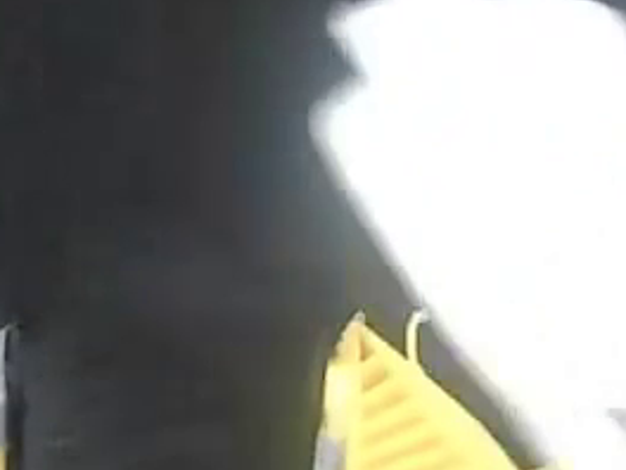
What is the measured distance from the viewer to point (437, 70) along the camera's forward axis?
0.13 meters

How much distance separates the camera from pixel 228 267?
132mm

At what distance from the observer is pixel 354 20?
0.12 meters

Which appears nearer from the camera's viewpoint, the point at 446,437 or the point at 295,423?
the point at 446,437

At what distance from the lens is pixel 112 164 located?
0.13m

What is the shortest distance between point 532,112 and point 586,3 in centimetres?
1.3

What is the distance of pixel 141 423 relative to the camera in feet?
0.45

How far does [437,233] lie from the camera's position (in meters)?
0.13

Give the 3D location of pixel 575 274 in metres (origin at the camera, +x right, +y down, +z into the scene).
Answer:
(0.031, 0.005, 0.138)

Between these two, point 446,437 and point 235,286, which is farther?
point 235,286

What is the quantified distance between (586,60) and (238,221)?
4.4 cm

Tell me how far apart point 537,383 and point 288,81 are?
0.162 feet

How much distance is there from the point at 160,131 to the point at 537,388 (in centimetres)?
5.7

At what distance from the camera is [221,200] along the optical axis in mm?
129

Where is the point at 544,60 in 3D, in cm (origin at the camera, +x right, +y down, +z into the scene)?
(2.6, -2.0, 13.0)

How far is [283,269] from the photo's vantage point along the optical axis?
0.13 m

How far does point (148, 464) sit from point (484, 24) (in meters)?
0.07

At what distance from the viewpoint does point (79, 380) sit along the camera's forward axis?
0.13 metres

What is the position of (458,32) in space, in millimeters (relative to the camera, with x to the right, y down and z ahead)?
(16, -23, 127)

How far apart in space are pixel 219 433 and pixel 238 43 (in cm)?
4.9
